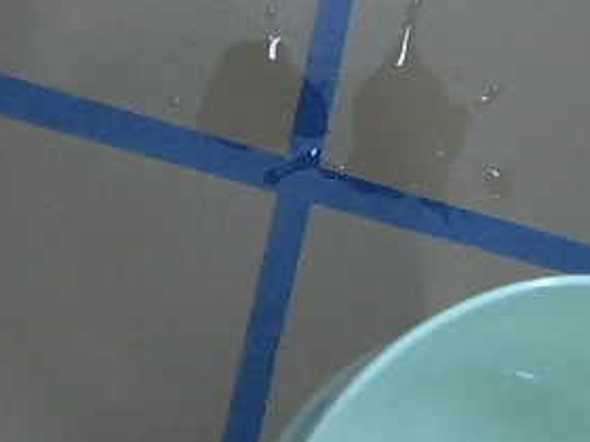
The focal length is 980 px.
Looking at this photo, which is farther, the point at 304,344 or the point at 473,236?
the point at 473,236

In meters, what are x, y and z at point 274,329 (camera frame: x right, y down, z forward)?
(-0.005, 0.028, 0.257)

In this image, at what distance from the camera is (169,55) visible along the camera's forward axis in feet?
0.81

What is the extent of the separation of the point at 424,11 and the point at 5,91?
0.390ft

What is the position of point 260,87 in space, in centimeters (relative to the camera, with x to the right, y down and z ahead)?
(-0.9, -3.5, 25.7)

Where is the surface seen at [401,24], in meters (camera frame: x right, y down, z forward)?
(0.029, -0.055, 0.273)

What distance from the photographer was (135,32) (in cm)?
24.4

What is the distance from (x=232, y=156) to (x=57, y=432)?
81mm

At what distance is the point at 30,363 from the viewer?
0.23 metres

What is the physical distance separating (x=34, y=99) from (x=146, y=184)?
3.5cm

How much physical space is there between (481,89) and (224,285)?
0.09 metres

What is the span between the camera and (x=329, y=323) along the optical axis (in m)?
0.26

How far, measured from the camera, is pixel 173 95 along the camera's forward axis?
0.25 metres

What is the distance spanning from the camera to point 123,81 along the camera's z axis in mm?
243

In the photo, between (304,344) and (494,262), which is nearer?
(304,344)

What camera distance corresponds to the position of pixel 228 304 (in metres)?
0.25

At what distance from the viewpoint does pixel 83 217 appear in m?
0.24

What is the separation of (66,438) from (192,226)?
60 mm

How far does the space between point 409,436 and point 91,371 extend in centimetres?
7.6

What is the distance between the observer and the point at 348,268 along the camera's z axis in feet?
0.88
